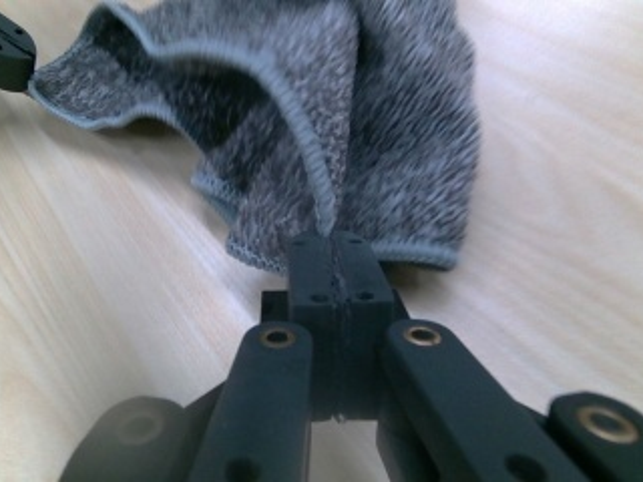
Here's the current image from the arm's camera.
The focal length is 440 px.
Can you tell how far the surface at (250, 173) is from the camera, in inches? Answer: 5.5 inches.
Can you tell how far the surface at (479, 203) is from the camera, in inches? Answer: 6.0 inches.
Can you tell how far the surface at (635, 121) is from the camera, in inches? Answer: 6.5 inches.
